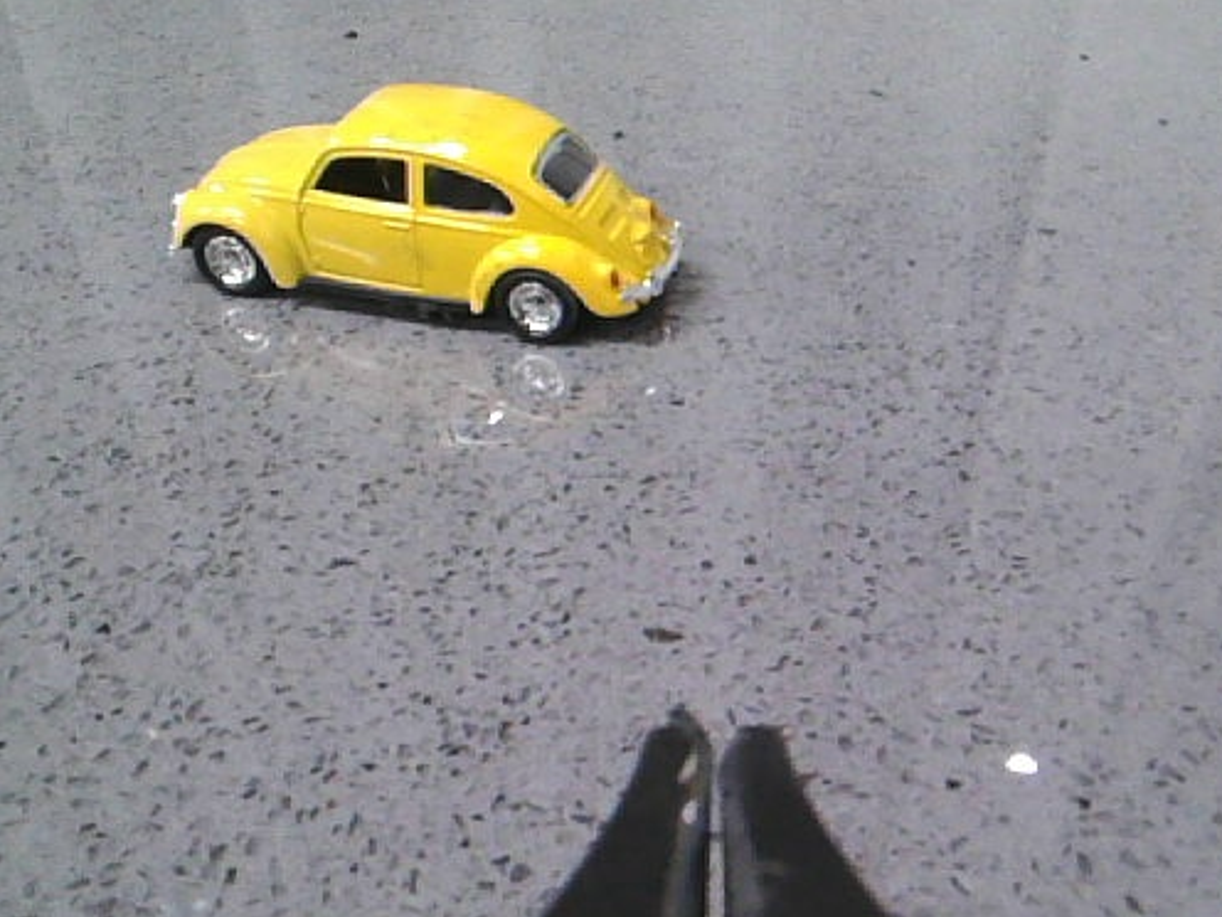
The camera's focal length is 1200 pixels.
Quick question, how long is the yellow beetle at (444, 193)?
about 0.102 meters
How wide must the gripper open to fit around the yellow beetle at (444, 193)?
about 0.047 meters
